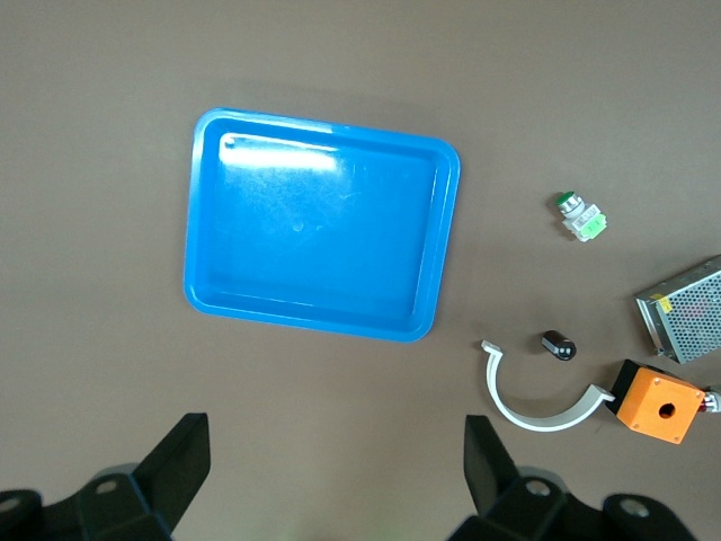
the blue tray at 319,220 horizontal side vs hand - Left
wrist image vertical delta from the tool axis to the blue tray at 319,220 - 9.8 centimetres up
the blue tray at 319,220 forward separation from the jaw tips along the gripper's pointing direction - 42.7 centimetres
